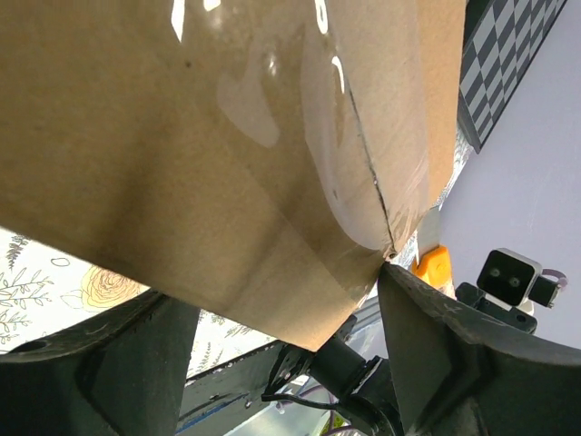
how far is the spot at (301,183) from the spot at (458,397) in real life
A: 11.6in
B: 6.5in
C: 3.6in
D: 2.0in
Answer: D: 2.0in
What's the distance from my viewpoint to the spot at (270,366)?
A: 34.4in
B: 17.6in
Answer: B: 17.6in
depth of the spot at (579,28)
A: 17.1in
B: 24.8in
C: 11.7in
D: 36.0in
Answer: B: 24.8in
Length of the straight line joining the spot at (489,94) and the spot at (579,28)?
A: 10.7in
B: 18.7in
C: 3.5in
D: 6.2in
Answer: A: 10.7in
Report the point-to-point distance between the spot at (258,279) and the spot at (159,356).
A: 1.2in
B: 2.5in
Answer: A: 1.2in
